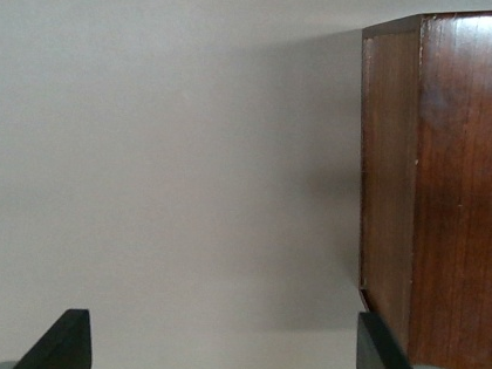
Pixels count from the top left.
remaining gripper advance to the glossy wooden box located at (491,212)	208 mm
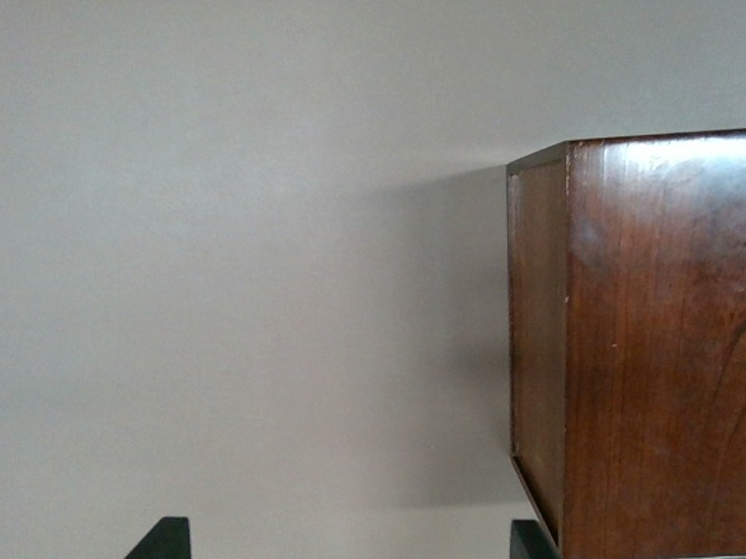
remaining gripper advance to the glossy wooden box located at (668,253)	245 mm
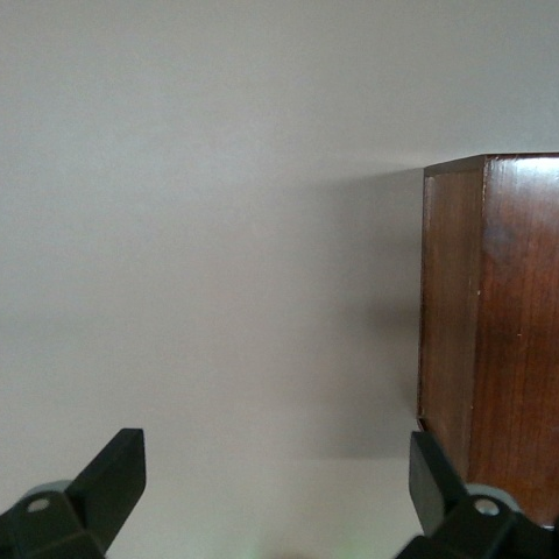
remaining gripper advance to the glossy wooden box located at (546,389)	230 mm
